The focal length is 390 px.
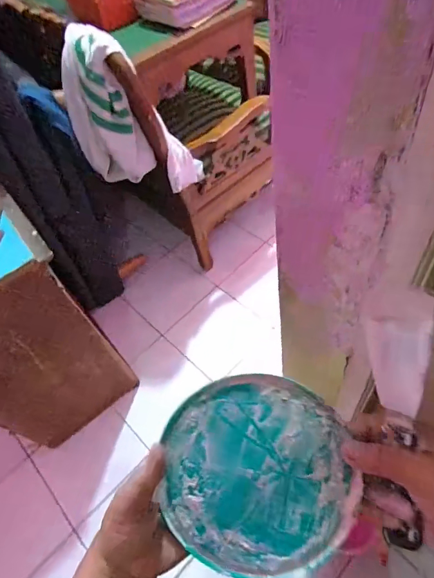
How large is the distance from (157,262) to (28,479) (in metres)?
0.853

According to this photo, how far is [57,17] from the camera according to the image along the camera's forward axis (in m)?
1.056

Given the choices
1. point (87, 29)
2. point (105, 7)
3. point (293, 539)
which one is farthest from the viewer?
point (105, 7)

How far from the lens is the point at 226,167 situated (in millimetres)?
1319

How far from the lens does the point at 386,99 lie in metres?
0.301

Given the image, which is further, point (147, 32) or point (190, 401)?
point (147, 32)

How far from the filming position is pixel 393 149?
0.326 meters

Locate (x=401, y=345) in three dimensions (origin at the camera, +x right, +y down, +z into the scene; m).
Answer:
(0.140, 0.043, 0.293)

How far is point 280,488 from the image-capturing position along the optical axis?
12.27 inches

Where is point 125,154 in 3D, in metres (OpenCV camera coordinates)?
(-0.256, -0.377, 1.087)

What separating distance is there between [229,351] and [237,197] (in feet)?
1.952

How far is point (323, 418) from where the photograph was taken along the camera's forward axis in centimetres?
30.9

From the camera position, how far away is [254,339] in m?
1.539

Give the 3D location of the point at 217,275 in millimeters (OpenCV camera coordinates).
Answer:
(4, -52, 1531)

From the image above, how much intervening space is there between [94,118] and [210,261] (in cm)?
68.7

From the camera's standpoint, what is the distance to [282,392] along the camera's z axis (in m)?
0.312

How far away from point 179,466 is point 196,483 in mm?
19

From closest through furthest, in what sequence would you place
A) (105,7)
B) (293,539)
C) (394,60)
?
(394,60) → (293,539) → (105,7)

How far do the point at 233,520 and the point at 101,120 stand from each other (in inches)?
38.25

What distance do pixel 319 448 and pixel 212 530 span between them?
0.359ft

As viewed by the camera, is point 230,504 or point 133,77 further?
point 133,77

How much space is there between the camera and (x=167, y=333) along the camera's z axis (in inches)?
59.74

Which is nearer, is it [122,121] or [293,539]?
[293,539]
